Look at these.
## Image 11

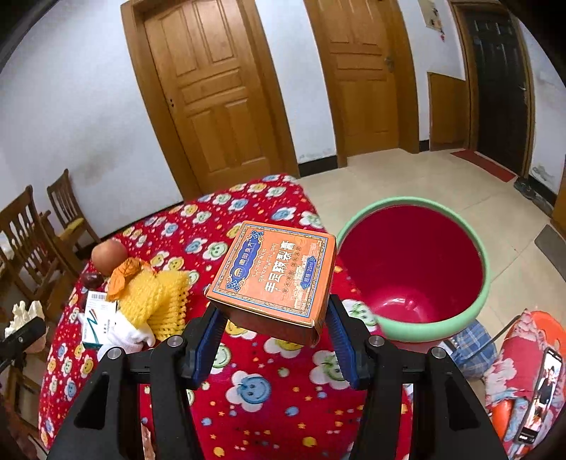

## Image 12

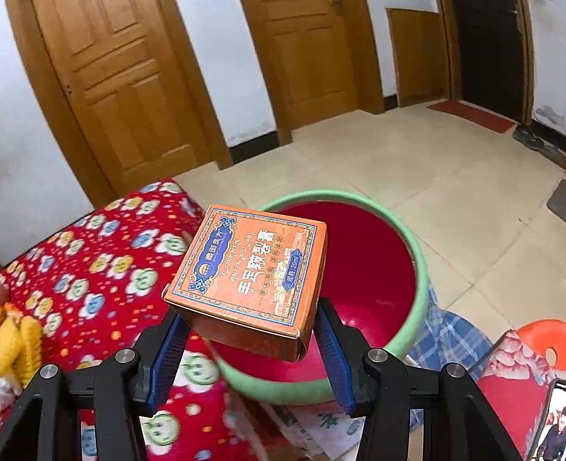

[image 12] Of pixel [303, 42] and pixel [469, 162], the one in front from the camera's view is pixel [469, 162].
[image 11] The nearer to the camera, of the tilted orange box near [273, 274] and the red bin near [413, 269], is the tilted orange box.
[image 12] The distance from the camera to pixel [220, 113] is 5.1 ft.
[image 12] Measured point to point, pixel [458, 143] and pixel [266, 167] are 4.2 ft apart.
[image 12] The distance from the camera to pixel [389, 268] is 1.0 ft.
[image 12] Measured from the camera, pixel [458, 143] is 4.8 ft away.
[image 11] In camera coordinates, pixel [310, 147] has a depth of 5.3 ft.
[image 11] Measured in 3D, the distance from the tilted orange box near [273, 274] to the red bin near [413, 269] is 1.3 ft.
